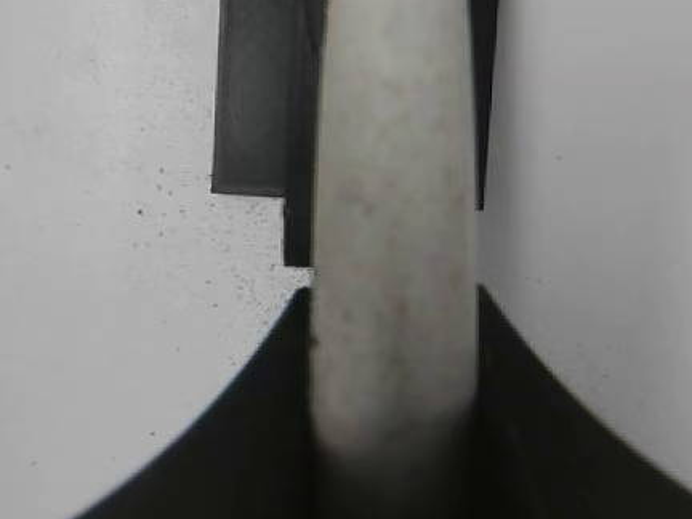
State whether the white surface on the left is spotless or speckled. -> Speckled with dark specks
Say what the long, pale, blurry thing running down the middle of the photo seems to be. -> Unclear; a pale, smudged bar or strip
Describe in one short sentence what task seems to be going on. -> The gripper seems to be holding or approaching something over a white surface, but the exact task isn't clear.
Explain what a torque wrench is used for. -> It tightens bolts or nuts to a set amount of turning force.
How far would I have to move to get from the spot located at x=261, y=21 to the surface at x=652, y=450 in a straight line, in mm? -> 173
